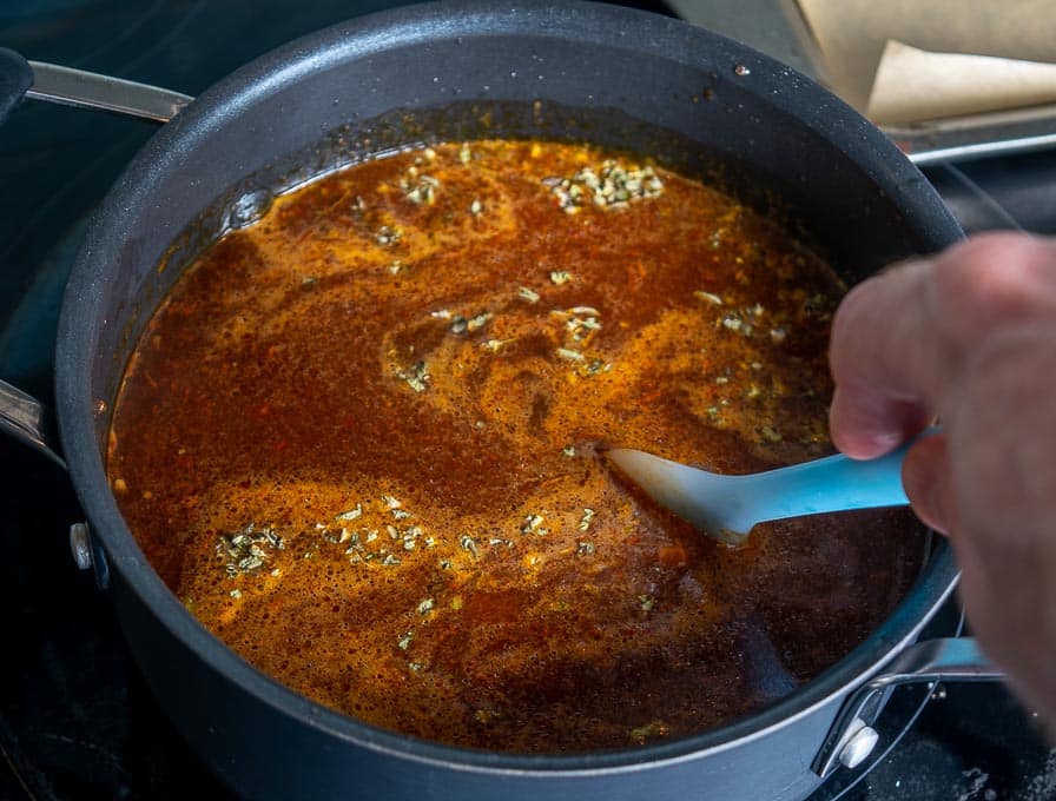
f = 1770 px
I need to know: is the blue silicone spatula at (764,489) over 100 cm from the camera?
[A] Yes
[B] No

[B] No

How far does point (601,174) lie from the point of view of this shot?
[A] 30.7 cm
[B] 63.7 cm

[B] 63.7 cm

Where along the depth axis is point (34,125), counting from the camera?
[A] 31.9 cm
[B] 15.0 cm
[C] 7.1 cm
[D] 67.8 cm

[D] 67.8 cm

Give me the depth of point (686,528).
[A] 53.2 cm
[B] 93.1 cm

[A] 53.2 cm

